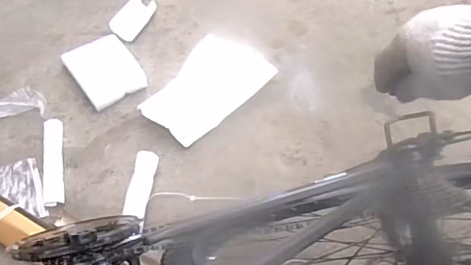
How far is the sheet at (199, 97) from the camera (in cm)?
119.2
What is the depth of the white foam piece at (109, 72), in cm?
121.9
